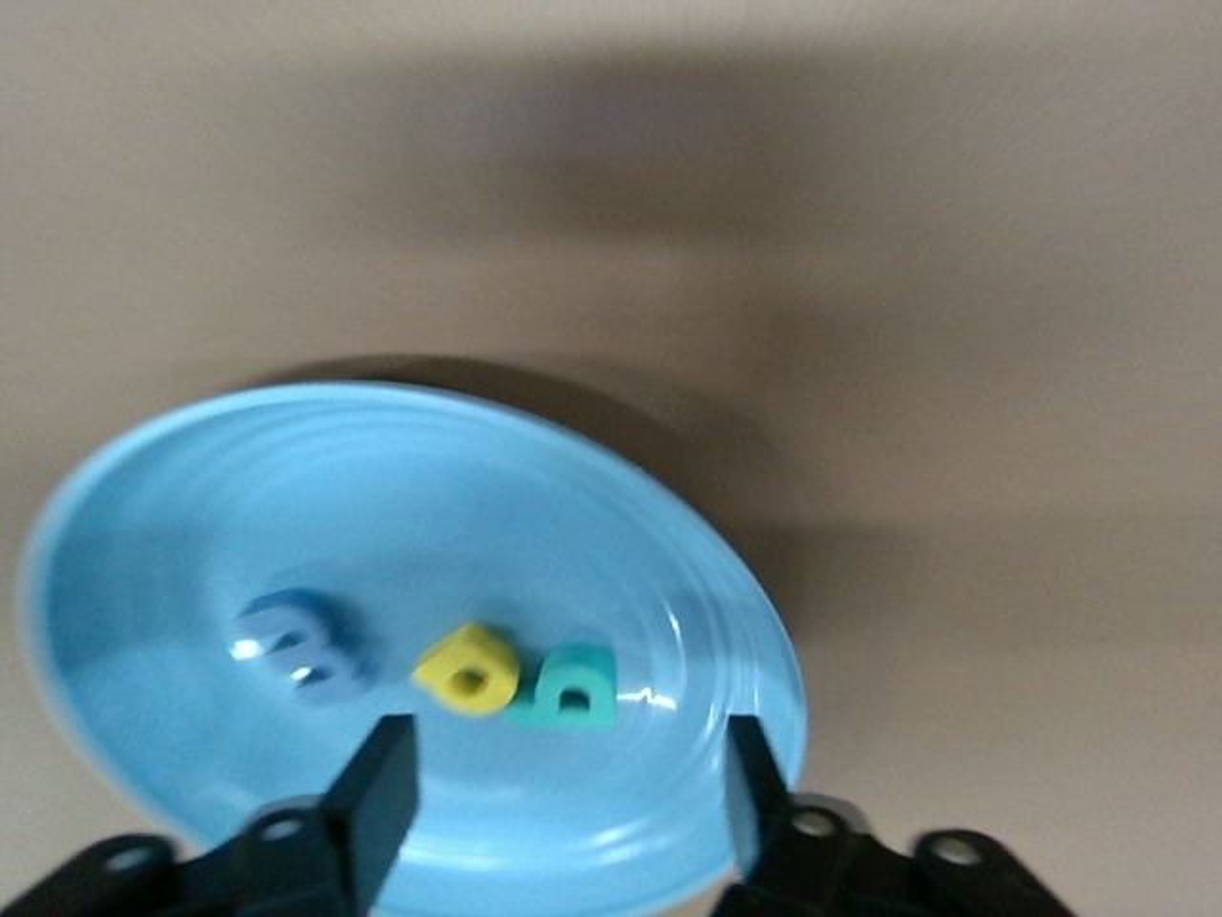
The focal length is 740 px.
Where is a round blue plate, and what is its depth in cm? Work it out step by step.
Position in the image: (174, 497)
Edge pixels: (29, 650), (793, 650)
Apparent size = 793 - 29 = 764 px
Real size ≈ 18.9 cm
Depth = focal length * real size / apparent size = 740 * 18.9 / 764 = 18.3 cm
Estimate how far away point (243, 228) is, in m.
0.151
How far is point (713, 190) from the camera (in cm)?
14.1
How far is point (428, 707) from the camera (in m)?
0.214
